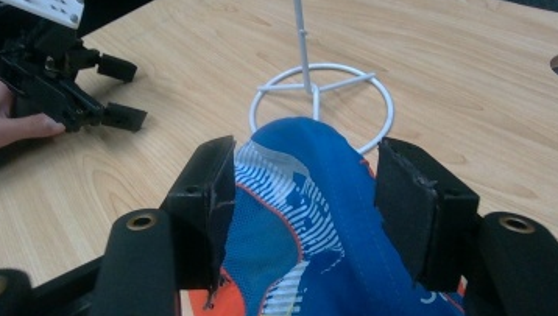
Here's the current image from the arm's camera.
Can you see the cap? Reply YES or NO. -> YES
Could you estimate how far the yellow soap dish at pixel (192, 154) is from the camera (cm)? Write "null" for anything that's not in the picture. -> null
